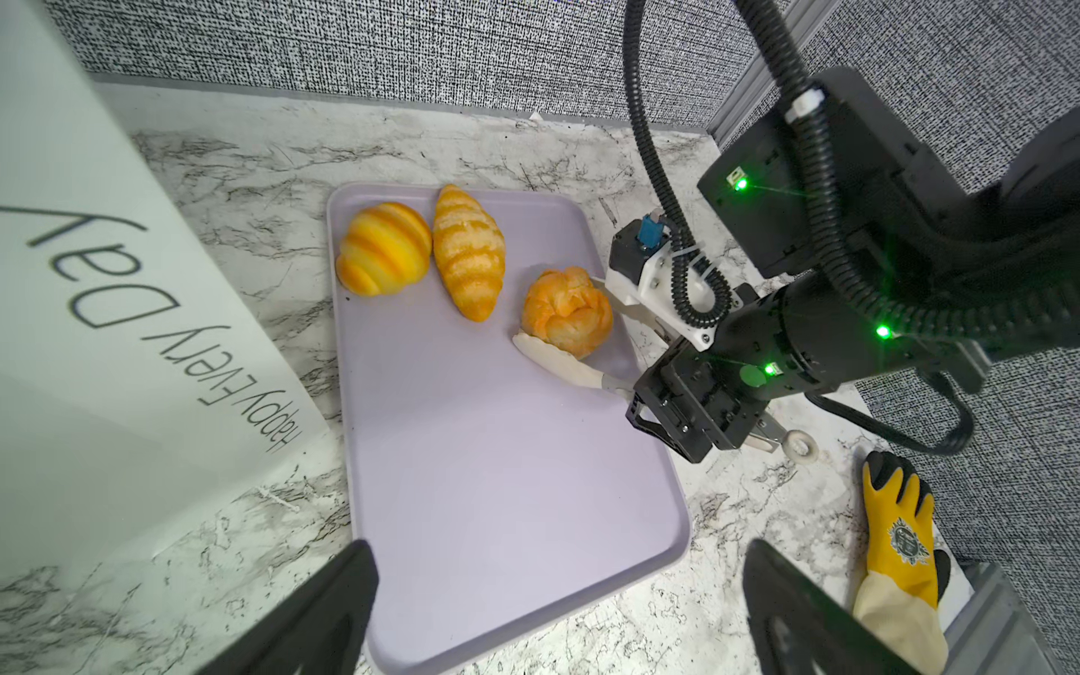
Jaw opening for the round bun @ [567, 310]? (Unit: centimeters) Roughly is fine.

Maybe 8 cm.

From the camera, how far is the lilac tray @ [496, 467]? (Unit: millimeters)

That's 309 mm.

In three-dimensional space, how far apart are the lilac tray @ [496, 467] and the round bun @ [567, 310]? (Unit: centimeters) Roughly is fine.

Looks like 14 cm.

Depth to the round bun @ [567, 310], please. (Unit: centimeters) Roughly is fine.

It's roughly 34 cm from the lens.

